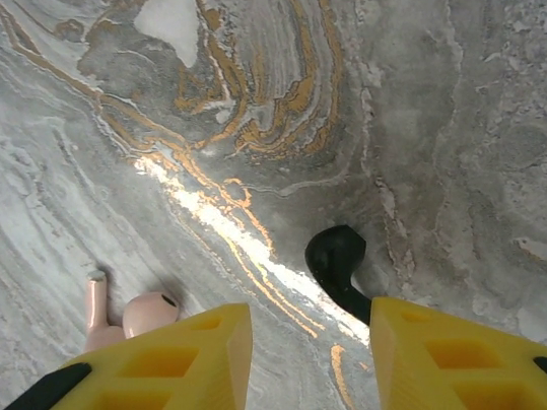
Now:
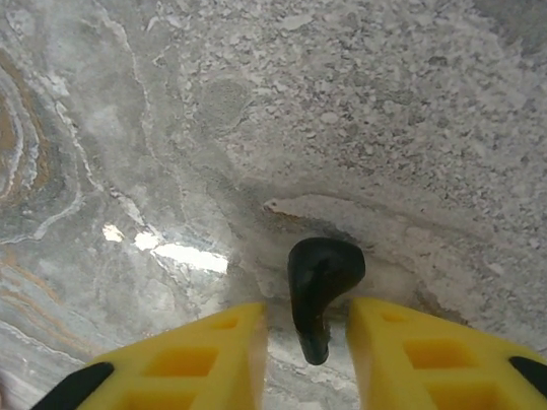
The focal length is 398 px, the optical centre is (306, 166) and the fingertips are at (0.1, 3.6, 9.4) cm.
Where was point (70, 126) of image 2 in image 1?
[367, 113]
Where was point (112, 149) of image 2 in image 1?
[397, 146]
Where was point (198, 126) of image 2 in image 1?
[489, 155]
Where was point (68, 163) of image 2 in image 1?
[347, 143]
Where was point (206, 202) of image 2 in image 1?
[462, 219]
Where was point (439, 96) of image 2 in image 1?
out of view
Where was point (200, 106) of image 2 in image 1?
[500, 140]
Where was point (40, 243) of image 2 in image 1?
[282, 199]
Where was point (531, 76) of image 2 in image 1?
out of view
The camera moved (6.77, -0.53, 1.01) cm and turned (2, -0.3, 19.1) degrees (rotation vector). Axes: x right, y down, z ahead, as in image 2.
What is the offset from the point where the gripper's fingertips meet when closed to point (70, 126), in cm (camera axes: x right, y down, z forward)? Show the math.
Match in image 1: (367, 113)
Lens distortion: small
Corrected for the turn = (367, 113) rotated by (-2, 0.3, -19.1) degrees = (350, 110)
Parallax in x = 350 − 70 = 280 px
Pixels from centre = 350 − 306 = 44 px
Depth = (focal length × move right − pixels from centre × move ahead) ÷ parallax = (398 × 6.77 − 44 × 1.01) ÷ 280 = (2694.46 − 44.44) ÷ 280 = 2650.02 ÷ 280 = 9.5 cm
Right of the camera = (x − centre x) × depth ÷ focal length = (70 − 306) × 9.5 ÷ 398 = -5.6 cm
Down from the camera = (y − centre y) × depth ÷ focal length = (126 − 166) × 9.5 ÷ 398 = -1.0 cm
Offset = (right, down, depth) − fingertips = (-5.6, -1.0, 9.5) − (0.1, 3.6, 9.4) = (-5.7, -4.6, 0.1) cm
Between the fingers? no
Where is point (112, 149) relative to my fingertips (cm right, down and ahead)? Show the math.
Match in image 1: (397, 146)
Lens distortion: small
Corrected for the turn = (397, 146) rotated by (-2, 0.3, -19.1) degrees = (390, 131)
Parallax in x = 390 − 112 = 278 px
Pixels from centre = 390 − 306 = 84 px
Depth = (focal length × move right − pixels from centre × move ahead) ÷ parallax = (398 × 6.77 − 84 × 1.01) ÷ 278 = (2694.46 − 84.84) ÷ 278 = 2609.62 ÷ 278 = 9.4 cm
Right of the camera = (x − centre x) × depth ÷ focal length = (112 − 306) × 9.4 ÷ 398 = -4.6 cm
Down from the camera = (y − centre y) × depth ÷ focal length = (149 − 166) × 9.4 ÷ 398 = -0.4 cm
Offset = (right, down, depth) − fingertips = (-4.6, -0.4, 9.4) − (0.1, 3.6, 9.4) = (-4.7, -4.0, 0.0) cm
Between the fingers? no
